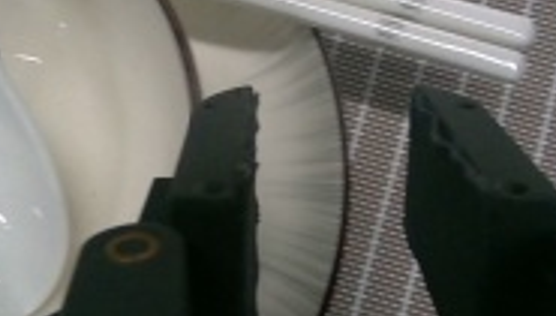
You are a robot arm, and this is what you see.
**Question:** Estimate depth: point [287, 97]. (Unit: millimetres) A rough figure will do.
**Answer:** Depth: 172mm.

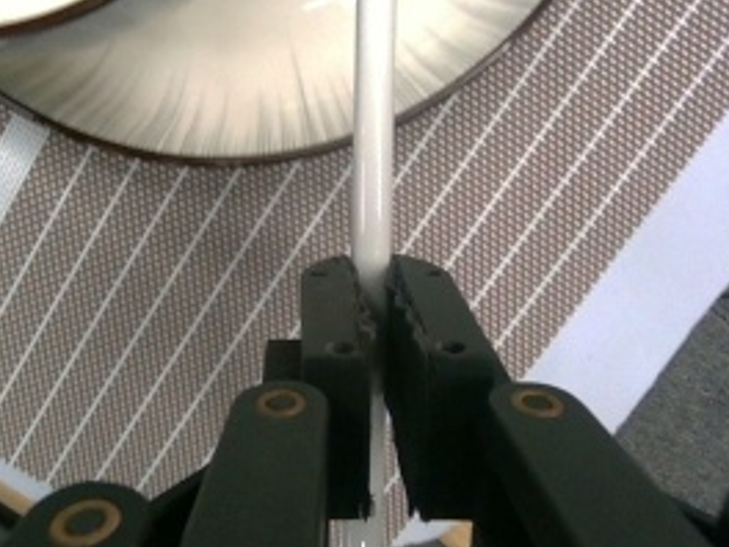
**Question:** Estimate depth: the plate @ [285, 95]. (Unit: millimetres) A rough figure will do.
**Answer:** Depth: 148mm.

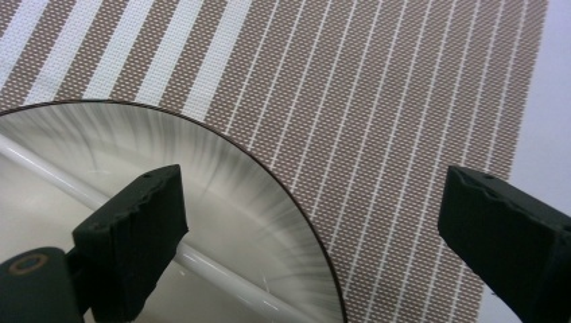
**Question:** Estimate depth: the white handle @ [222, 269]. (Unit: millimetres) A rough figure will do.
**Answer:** Depth: 123mm.

